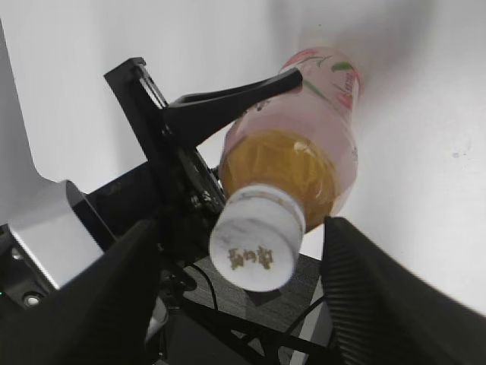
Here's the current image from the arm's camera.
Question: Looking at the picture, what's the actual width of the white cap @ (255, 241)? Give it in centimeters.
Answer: 2.7 cm

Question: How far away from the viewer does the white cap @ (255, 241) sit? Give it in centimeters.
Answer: 11.6 cm

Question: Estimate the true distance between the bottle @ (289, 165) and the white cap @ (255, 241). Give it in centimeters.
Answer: 3.5 cm

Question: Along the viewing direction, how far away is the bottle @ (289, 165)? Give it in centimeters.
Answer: 13.8 cm

